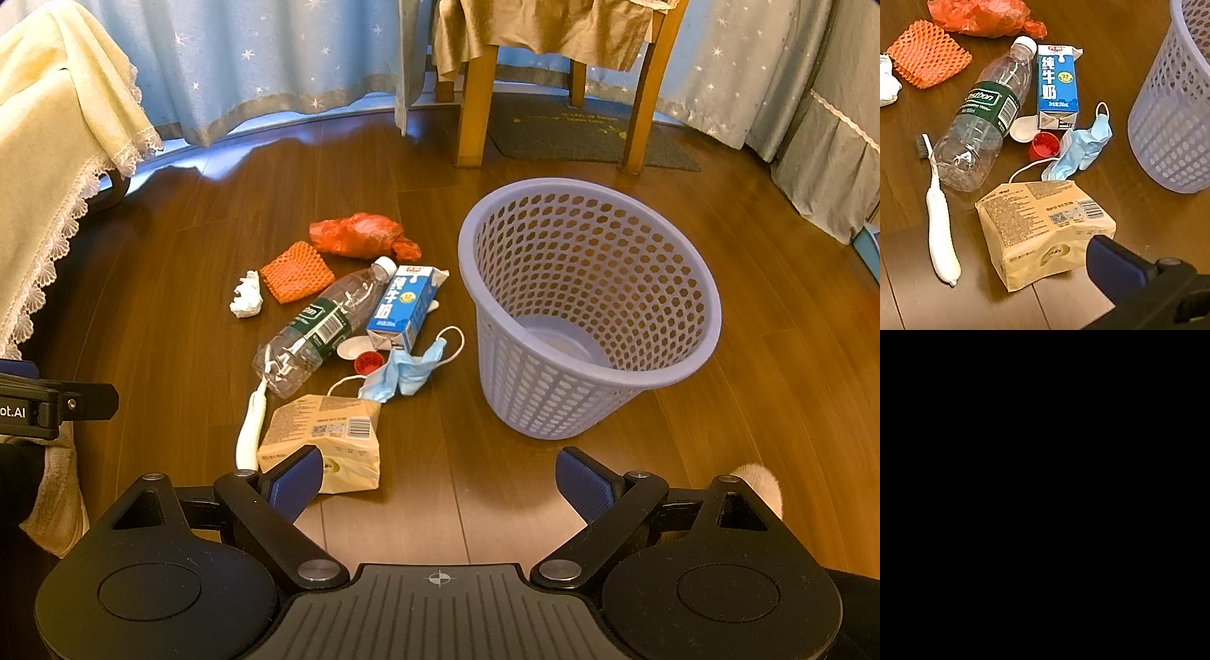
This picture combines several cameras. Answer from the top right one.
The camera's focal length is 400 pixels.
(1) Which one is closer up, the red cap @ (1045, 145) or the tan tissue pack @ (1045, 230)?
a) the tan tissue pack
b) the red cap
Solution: a)
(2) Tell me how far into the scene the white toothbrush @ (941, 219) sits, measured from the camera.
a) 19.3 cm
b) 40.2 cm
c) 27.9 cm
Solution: b)
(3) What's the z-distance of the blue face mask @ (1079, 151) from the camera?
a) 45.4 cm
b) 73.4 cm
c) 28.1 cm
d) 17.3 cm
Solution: a)
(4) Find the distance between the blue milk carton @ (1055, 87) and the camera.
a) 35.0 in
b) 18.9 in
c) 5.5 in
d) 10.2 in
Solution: b)
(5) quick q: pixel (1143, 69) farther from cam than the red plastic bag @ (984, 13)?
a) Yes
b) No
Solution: a)
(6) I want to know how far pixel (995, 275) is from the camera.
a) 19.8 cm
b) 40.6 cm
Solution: b)
